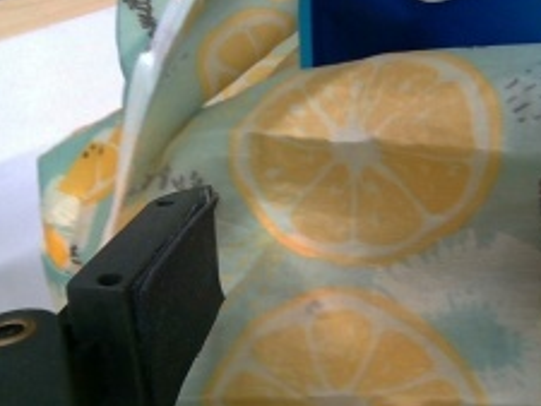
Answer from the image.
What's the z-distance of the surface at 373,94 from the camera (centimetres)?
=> 9.2 centimetres.
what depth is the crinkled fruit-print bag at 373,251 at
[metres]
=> 0.098 metres.
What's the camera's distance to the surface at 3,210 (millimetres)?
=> 245 millimetres.
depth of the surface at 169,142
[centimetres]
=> 10.4 centimetres.
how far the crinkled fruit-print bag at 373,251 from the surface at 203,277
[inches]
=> 1.3 inches.
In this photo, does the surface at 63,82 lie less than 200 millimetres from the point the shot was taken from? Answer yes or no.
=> No.
